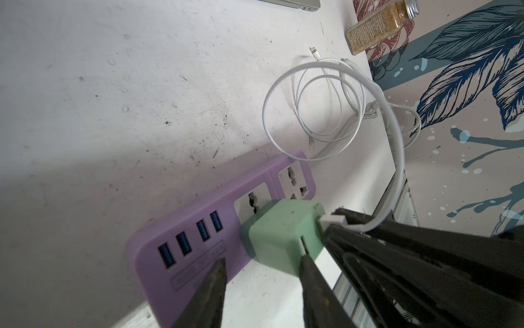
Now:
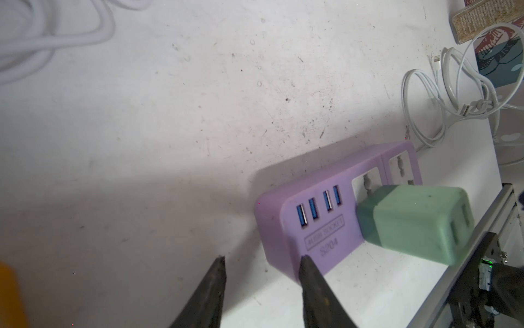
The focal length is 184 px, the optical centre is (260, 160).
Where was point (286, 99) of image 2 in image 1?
[166, 122]
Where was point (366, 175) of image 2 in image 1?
[252, 193]
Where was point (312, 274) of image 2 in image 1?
on the gripper
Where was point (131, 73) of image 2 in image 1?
out of view
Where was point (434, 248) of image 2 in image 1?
[288, 264]
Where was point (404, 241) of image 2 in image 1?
[272, 258]
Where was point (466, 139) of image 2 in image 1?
[365, 135]
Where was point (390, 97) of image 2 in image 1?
[292, 106]
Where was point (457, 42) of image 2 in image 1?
[352, 53]
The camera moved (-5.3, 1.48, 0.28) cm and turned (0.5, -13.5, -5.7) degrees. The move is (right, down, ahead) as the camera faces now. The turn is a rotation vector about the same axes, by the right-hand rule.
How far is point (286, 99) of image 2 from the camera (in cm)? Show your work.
Same point in image 1: (166, 122)
Lens distortion: small
Without the rotation = (166, 122) rotated by (-0.5, 13.5, 5.7) degrees = (219, 120)
Parallax in x = 219 − 286 = -67 px
Pixels from centre = 219 − 260 = -41 px
Depth = (focal length × move right − pixels from centre × move ahead) ÷ parallax = (184 × (-5.3) − (-41) × 0.28) ÷ (-67) = (-975.2 − (-11.48)) ÷ (-67) = -963.72 ÷ (-67) = 14.4 cm
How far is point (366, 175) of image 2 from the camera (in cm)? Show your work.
Same point in image 1: (252, 193)
Lens distortion: small
Without the rotation = (252, 193) rotated by (-0.5, 13.5, 5.7) degrees = (292, 196)
Parallax in x = 292 − 366 = -74 px
Pixels from centre = 292 − 260 = 32 px
Depth = (focal length × move right − pixels from centre × move ahead) ÷ parallax = (184 × (-5.3) − 32 × 0.28) ÷ (-74) = (-975.2 − 8.96) ÷ (-74) = -984.16 ÷ (-74) = 13.3 cm
